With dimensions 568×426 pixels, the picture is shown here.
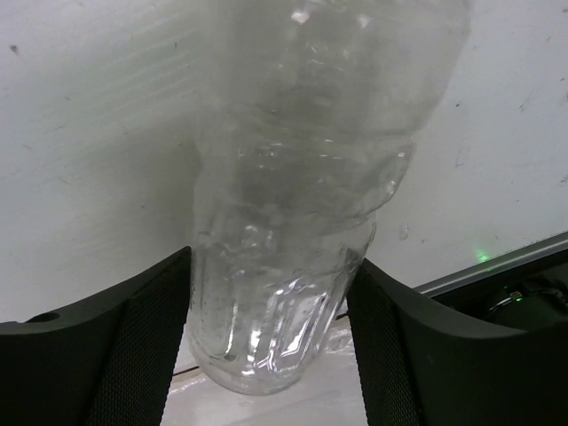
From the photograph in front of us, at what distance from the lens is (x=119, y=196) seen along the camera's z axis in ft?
0.474

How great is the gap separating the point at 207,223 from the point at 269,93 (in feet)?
0.194

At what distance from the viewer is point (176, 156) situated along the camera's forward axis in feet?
0.453

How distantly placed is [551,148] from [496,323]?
0.388ft

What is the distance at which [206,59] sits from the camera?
0.117 m

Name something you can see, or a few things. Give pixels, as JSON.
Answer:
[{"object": "clear unlabelled bottle", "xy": [284, 266]}]

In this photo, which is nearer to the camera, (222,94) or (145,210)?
(222,94)

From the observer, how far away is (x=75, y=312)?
0.078m

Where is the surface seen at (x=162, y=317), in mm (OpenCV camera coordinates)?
(-38, 31, 109)

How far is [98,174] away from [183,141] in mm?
37

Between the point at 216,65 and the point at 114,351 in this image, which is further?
the point at 216,65

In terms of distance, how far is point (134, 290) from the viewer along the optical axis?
0.095 metres

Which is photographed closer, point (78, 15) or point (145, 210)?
point (78, 15)

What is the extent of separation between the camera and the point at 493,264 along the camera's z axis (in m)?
0.228

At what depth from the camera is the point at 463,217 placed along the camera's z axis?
7.61 inches

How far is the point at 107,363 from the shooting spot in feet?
0.248

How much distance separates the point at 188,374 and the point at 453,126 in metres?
0.225

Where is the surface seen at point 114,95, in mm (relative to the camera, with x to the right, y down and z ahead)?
(-59, -43, 119)
